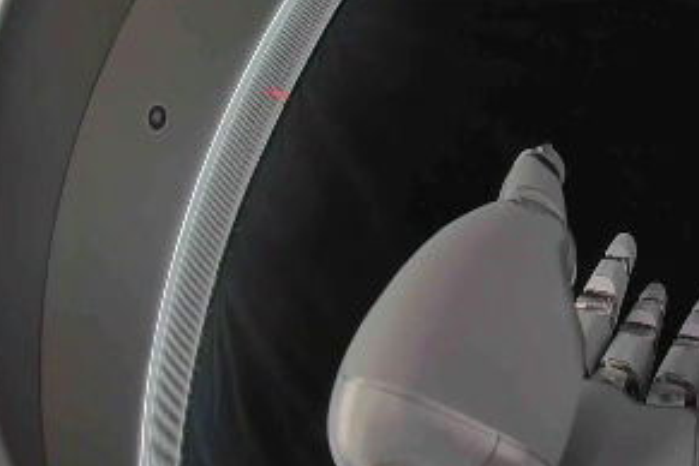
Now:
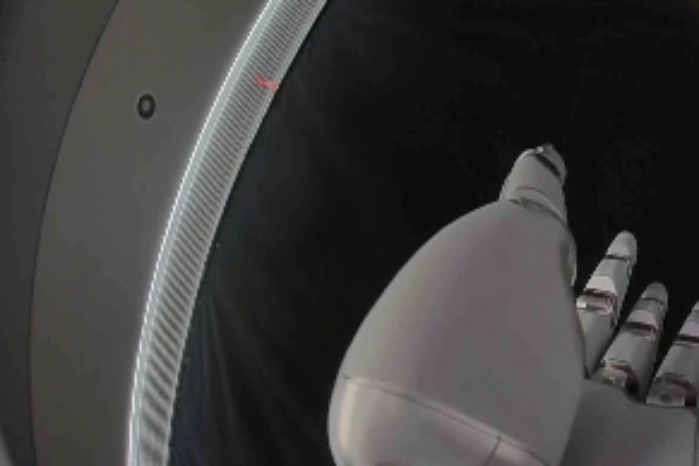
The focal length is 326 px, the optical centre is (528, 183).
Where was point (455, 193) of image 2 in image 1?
[465, 197]
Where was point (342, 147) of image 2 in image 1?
[352, 154]
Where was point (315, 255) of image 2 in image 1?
[327, 262]
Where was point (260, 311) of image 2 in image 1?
[273, 318]
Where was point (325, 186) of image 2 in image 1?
[336, 193]
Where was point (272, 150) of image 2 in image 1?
[283, 158]
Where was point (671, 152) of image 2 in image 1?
[682, 151]
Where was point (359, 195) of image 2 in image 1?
[370, 202]
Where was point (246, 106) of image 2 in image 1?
[256, 116]
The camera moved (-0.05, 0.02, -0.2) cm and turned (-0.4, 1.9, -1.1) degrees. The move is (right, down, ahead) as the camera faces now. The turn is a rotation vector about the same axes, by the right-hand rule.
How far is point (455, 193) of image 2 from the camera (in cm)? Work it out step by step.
Same point in image 1: (465, 197)
Lens distortion: small
With the camera's turn undone = (465, 197) rotated by (0.4, -1.9, 1.1) degrees = (453, 193)
Shift in x = 453 - 455 = -2 px, too small to triangulate
Estimated depth ~ 72.9 cm
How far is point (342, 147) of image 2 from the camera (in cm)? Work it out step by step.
Same point in image 1: (352, 154)
Lens distortion: too large to triangulate
Estimated depth ~ 85.5 cm
